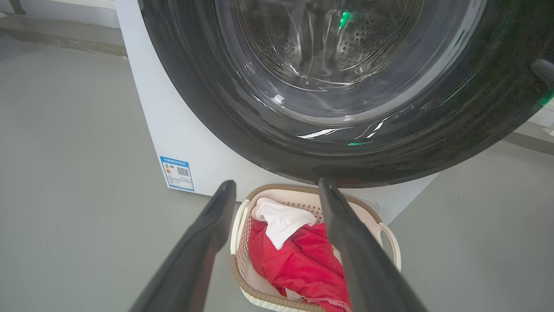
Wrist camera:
| distance from camera to pixel (92, 255) | 46.3 centimeters |
| pixel (272, 205) z distance from camera | 47.6 centimeters |
| deeper of pixel (149, 273) and pixel (134, 226) | Pixel (134, 226) |
| camera depth of pixel (465, 265) | 61.2 centimeters |
